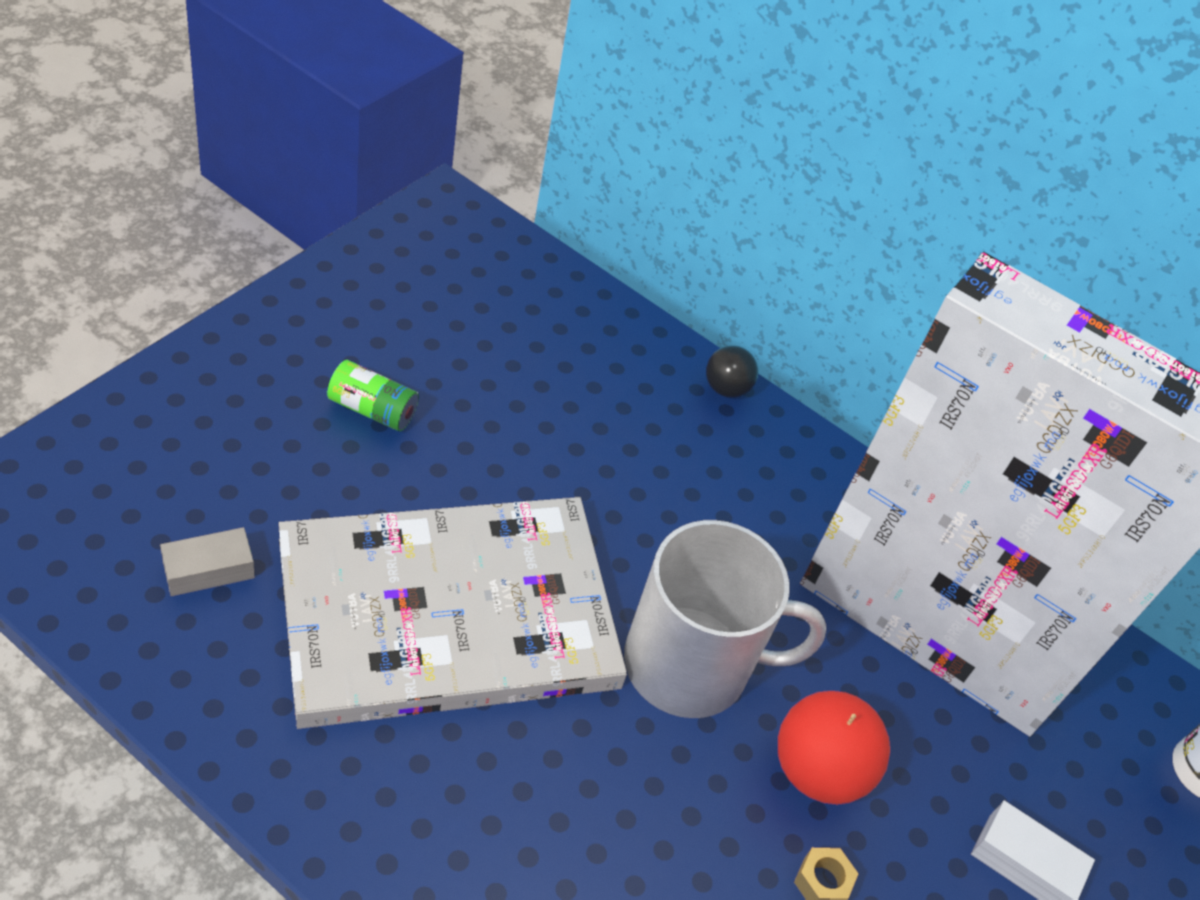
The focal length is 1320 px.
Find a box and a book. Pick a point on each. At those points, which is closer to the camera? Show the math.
Box: pixel (1018, 495), depth ≈ 80.7 cm
Book: pixel (444, 610), depth ≈ 89.3 cm
Depths: 80.7 < 89.3
Closer: box
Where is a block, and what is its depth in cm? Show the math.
Pixel: (1032, 855)
Edge pixels: (1016, 884), (1050, 831)
Size in the image = sqrt((1050 - 1016)^2 + (884 - 831)^2) = 63 px
True size ≈ 4.1 cm
Depth = focal length * true size / size in the image = 1320 * 4.1 / 63 = 85.9 cm
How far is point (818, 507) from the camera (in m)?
1.031
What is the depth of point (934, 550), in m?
0.877
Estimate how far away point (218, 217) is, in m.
2.451
